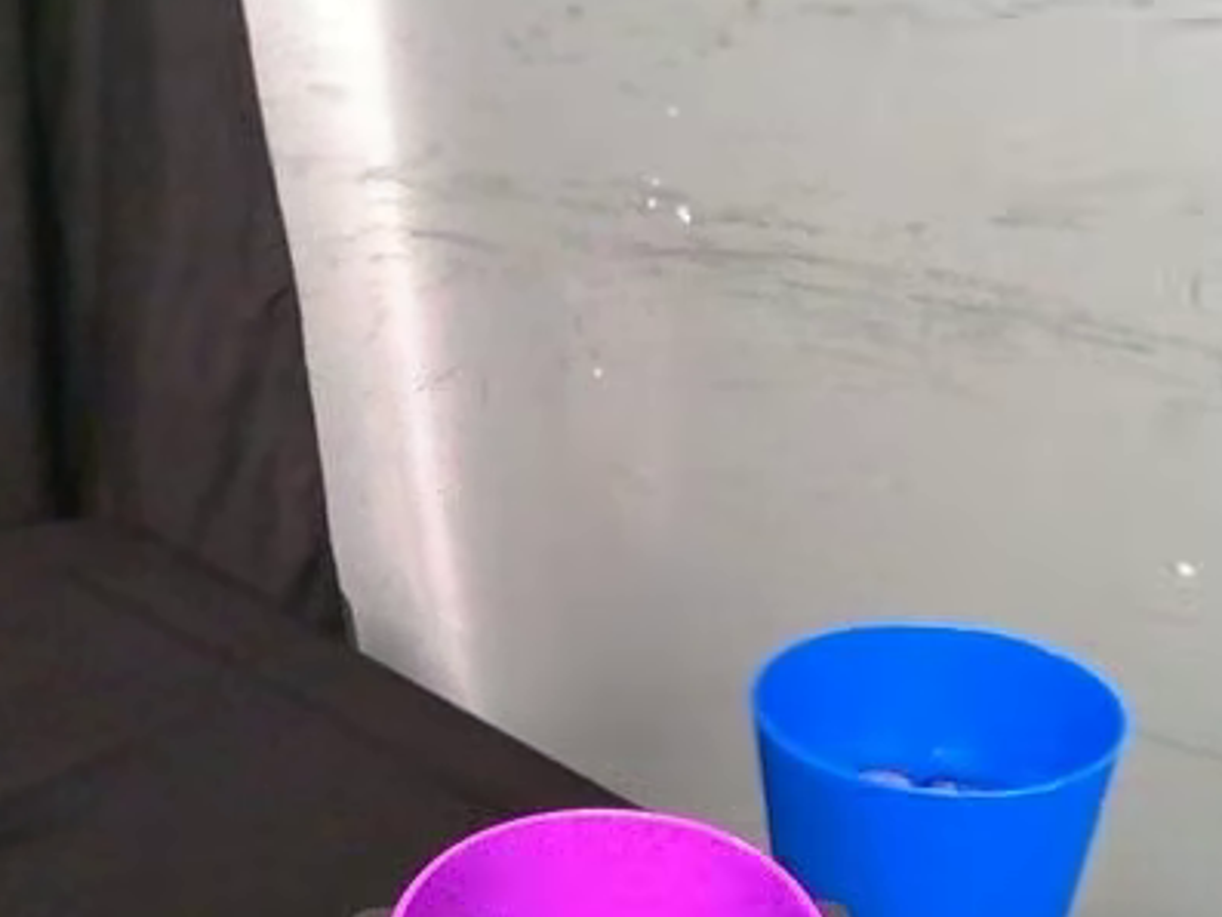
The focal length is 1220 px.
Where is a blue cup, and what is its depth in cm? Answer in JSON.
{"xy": [934, 758], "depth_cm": 24.8}
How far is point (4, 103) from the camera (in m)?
0.76
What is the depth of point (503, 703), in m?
1.10
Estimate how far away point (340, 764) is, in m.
0.54
